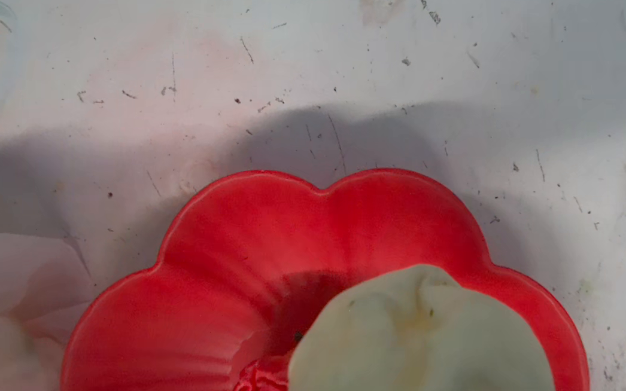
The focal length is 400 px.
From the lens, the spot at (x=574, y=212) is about 21 cm away.
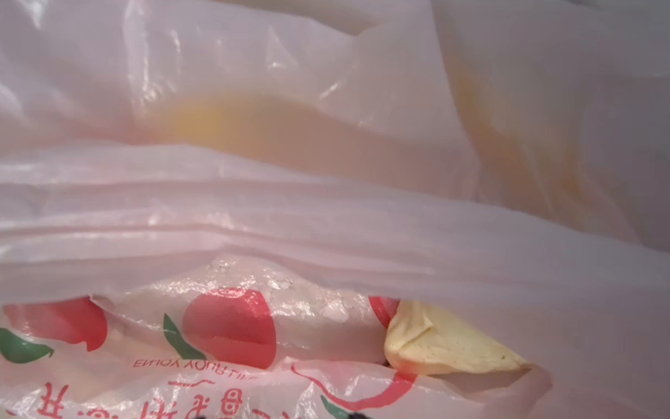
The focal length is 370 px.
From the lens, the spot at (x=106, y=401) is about 16 cm away.
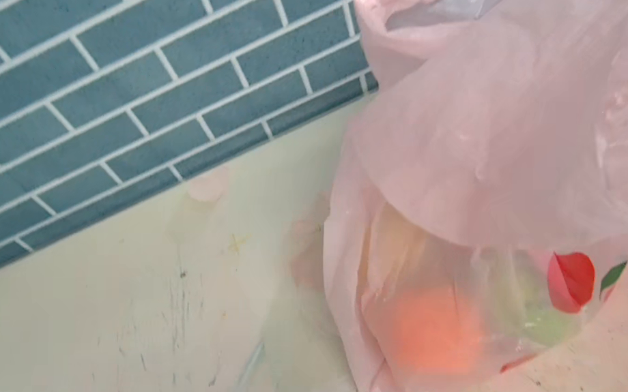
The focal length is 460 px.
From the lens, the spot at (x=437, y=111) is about 19 cm away.
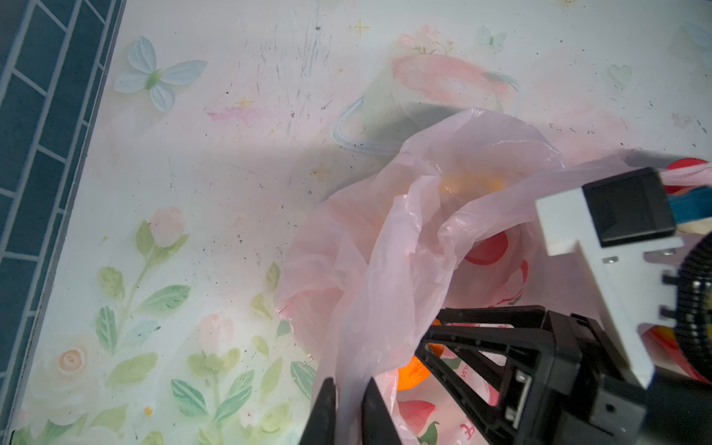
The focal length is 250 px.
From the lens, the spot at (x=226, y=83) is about 34 cm away.
